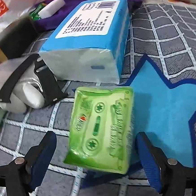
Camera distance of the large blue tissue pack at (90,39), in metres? Somewhere near 0.13 m.
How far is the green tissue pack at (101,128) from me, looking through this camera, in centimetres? Around 10 cm.
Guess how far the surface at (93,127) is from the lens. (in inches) I'd estimate 4 in.
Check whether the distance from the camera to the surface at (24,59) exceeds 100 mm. Yes
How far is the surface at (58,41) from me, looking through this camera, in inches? The camera is 6 in from the surface at (58,41).
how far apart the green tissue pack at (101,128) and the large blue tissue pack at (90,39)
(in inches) Roughly 3 in in a straight line.
